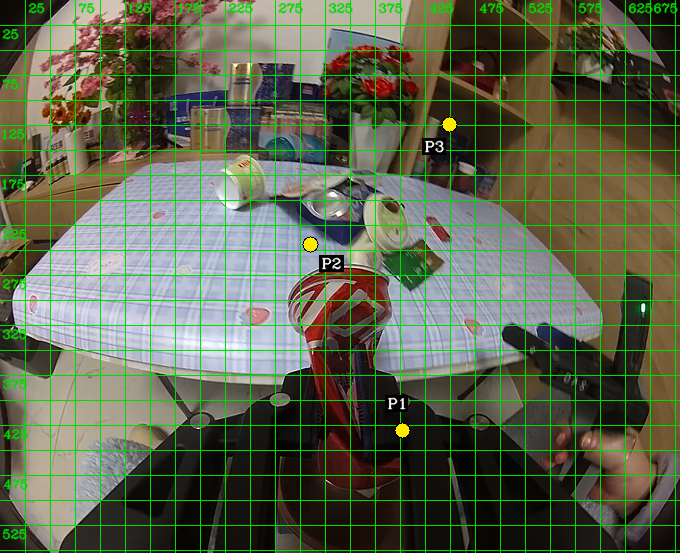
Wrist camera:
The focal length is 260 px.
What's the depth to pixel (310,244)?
36.2 cm.

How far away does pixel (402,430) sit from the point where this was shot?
6.7 cm.

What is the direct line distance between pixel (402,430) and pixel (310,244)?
31.6 cm.

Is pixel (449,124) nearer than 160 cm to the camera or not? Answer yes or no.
Yes.

